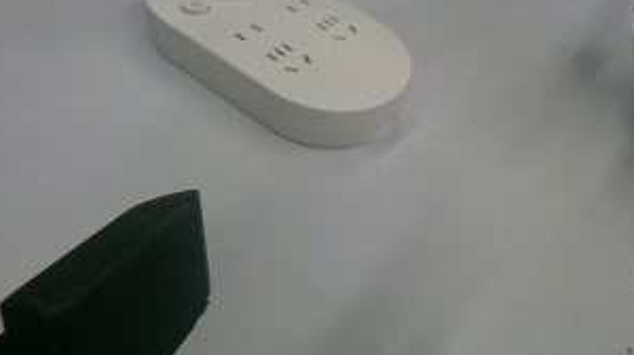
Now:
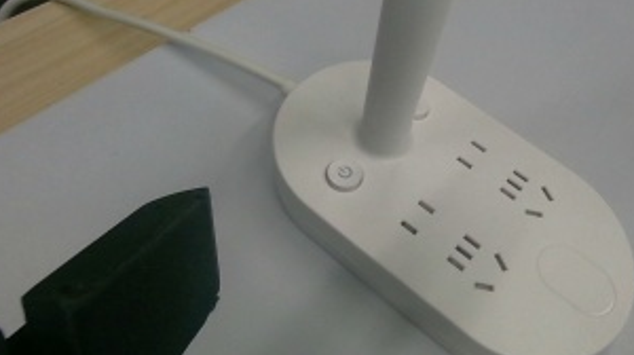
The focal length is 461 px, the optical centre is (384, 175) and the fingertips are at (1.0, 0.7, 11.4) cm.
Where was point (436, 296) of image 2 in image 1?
[255, 72]
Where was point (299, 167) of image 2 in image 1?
[161, 0]
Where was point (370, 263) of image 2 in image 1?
[208, 54]
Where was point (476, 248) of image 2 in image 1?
[289, 50]
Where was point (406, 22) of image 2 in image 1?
out of view
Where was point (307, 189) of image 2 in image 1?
[165, 11]
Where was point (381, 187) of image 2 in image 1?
[223, 14]
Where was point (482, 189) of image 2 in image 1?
[302, 22]
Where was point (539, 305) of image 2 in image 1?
[332, 82]
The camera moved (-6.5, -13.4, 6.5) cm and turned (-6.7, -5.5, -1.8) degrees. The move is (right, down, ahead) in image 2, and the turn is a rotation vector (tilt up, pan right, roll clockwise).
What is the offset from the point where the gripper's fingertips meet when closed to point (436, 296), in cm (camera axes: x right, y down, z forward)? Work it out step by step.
In image 1: (255, 72)
Lens distortion: small
Without the rotation = (255, 72) rotated by (6.7, 5.5, 1.8) degrees = (302, 13)
Parallax in y = 13 - 296 = -283 px
Pixels from centre = 13 - 175 = -162 px
Depth = (focal length * move down - pixels from centre * move ahead) / parallax = (461 * (-13.4) - (-162) * 6.5) / (-283) = (-6177.4 - (-1053)) / (-283) = -5124.4 / (-283) = 18.1 cm
Right of the camera = (x - centre x) * depth / focal length = (436 - 384) * 18.1 / 461 = 2.0 cm
Down from the camera = (y - centre y) * depth / focal length = (296 - 175) * 18.1 / 461 = 4.8 cm
From the fingertips = (right, down, depth) - fingertips = (2.0, 4.8, 18.1) - (1.0, 0.7, 11.4) = (1.0, 4.1, 6.7) cm
If I closed now, would that point be between the fingertips? no
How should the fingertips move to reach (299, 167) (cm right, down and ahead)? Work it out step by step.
In image 1: (161, 0)
Lens distortion: small
Without the rotation = (161, 0) rotated by (6.7, 5.5, 1.8) degrees = (210, -63)
Parallax in y = -63 - 167 = -230 px
Pixels from centre = -63 - 175 = -238 px
Depth = (focal length * move down - pixels from centre * move ahead) / parallax = (461 * (-13.4) - (-238) * 6.5) / (-230) = (-6177.4 - (-1547)) / (-230) = -4630.4 / (-230) = 20.1 cm
Right of the camera = (x - centre x) * depth / focal length = (299 - 384) * 20.1 / 461 = -3.7 cm
Down from the camera = (y - centre y) * depth / focal length = (167 - 175) * 20.1 / 461 = -0.3 cm
From the fingertips = (right, down, depth) - fingertips = (-3.7, -0.3, 20.1) - (1.0, 0.7, 11.4) = (-4.7, -1.0, 8.7) cm
If I closed now, would that point be between the fingertips? no
